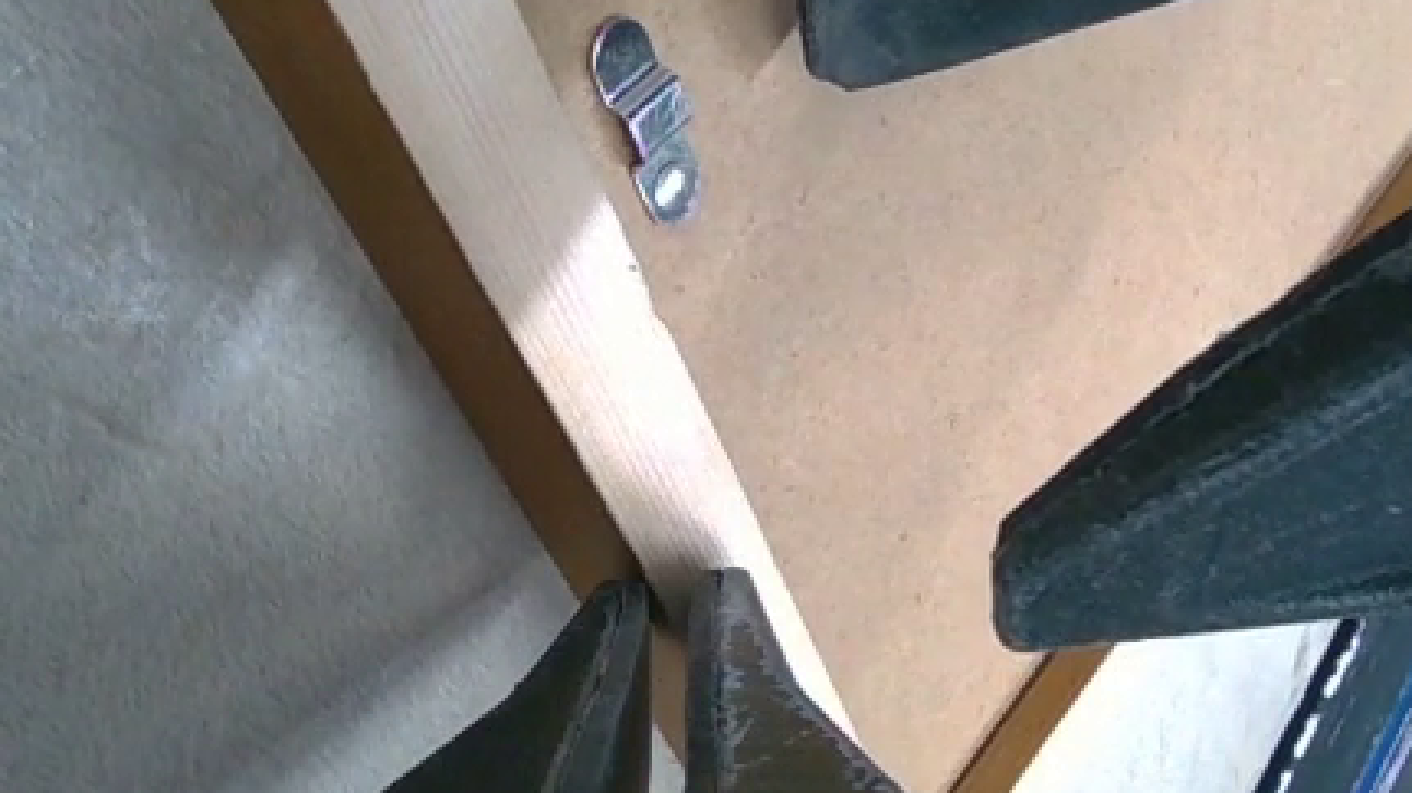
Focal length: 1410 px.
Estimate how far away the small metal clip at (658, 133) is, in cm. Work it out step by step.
True span ~ 2.2 cm
Opposite edges: (611, 17), (690, 212)
Span in the image = sqrt((690 - 611)**2 + (212 - 17)**2) = 210 px
Distance = focal length * true span / span in the image = 1410 * 2.2 / 210 = 14.8 cm
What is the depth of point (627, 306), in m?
0.13
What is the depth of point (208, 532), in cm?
12.7
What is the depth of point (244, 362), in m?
0.12
